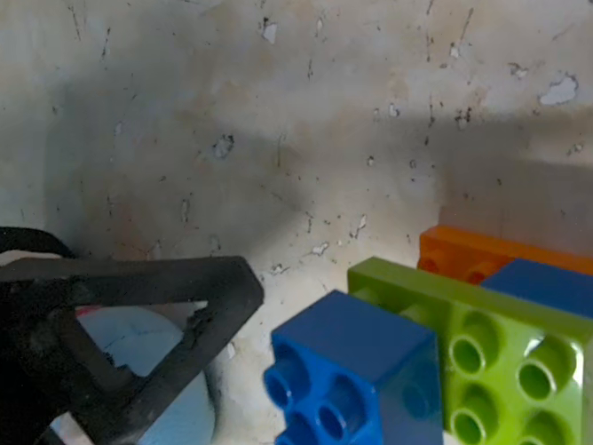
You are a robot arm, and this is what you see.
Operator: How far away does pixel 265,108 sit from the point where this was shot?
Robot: 8.7 in
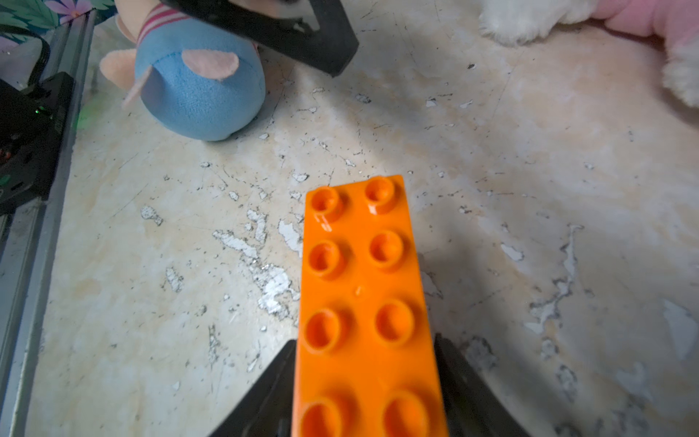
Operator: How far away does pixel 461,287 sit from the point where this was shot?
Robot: 4.7 in
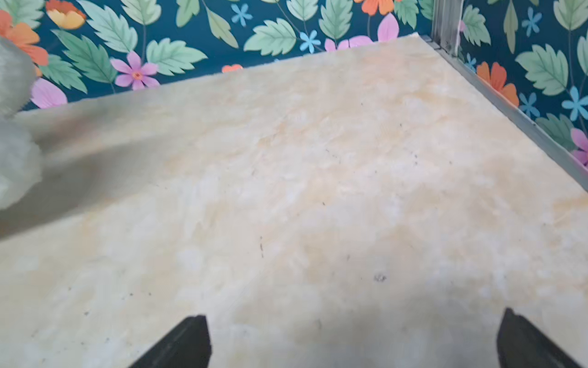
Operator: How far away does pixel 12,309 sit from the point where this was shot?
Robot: 9.7 in
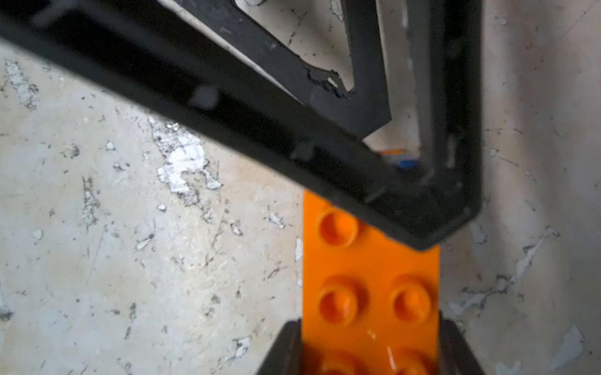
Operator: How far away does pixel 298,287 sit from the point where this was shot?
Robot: 6.5 in
